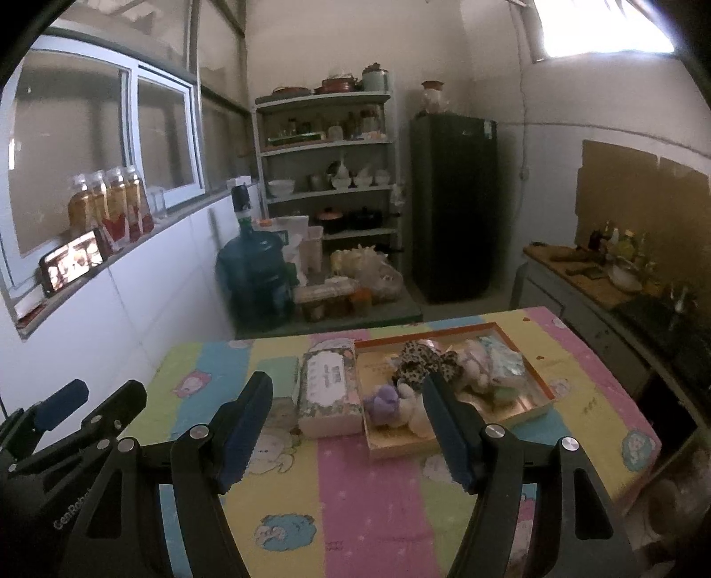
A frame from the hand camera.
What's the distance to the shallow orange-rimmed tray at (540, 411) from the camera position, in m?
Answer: about 0.318 meters
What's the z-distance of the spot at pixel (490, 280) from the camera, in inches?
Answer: about 87.7 inches
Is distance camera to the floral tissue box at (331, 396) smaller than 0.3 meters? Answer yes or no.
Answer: no
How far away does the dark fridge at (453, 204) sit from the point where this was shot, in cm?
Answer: about 177.1 centimeters
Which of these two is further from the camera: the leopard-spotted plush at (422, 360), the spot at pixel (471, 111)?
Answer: the spot at pixel (471, 111)
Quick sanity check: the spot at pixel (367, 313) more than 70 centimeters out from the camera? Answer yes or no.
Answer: yes
